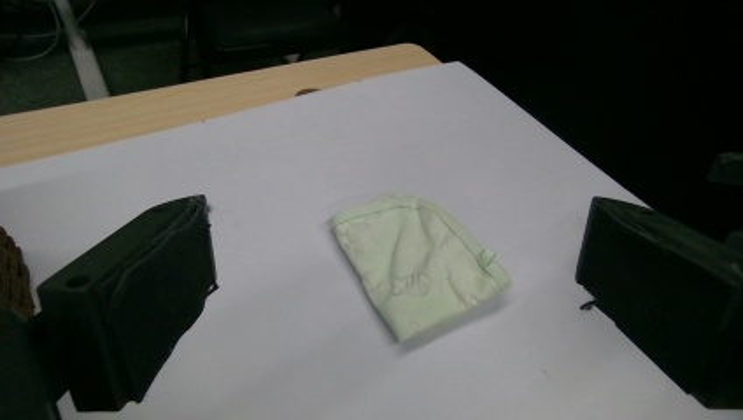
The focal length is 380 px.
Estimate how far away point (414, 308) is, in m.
0.289
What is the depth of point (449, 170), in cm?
42.3
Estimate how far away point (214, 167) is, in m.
0.358
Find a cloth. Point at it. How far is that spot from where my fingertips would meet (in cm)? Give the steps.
Where the fingertips would meet: at (405, 216), depth ≈ 11.2 cm
Cloth: at (430, 273), depth ≈ 30.6 cm
Ahead = object depth - fingertip depth = 30.6 - 11.2 = 19.4 cm
Right of the fingertips ≈ 3.7 cm
Down from the fingertips ≈ 4.9 cm
Straight-line distance = √(ahead² + right² + down²) = √(19.4² + 3.7² + 4.9²) = 20.3 cm
